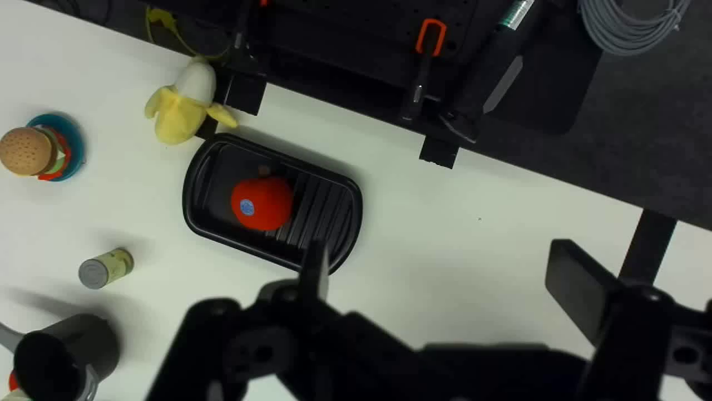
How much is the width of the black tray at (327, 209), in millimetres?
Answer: Roughly 151mm.
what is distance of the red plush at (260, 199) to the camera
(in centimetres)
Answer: Roughly 52.2cm.
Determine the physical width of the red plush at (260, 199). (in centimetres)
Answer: Roughly 7.9cm.
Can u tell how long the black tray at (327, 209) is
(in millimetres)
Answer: Roughly 256mm.
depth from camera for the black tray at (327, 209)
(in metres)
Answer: Roughly 0.588m.
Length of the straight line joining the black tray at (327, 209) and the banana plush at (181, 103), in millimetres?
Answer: Roughly 242mm.
